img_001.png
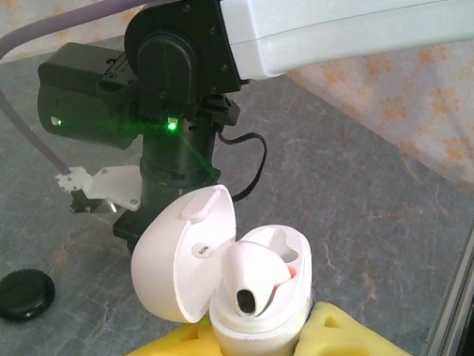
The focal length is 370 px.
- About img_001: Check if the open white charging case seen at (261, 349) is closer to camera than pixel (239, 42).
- Yes
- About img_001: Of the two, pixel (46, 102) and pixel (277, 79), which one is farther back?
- Pixel (277, 79)
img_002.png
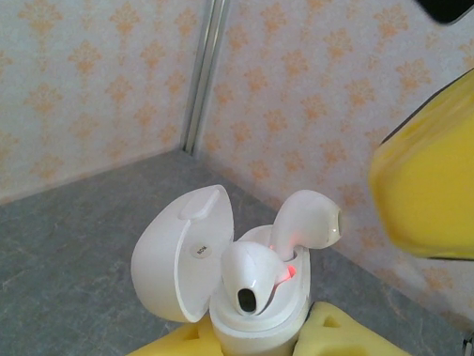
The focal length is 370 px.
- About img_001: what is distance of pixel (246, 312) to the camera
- 7.0cm
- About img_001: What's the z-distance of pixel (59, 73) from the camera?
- 25.7cm
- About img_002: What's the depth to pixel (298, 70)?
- 71.8cm
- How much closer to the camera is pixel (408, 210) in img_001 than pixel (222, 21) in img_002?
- 20.9cm
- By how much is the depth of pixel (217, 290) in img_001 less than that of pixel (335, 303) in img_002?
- 51.6cm
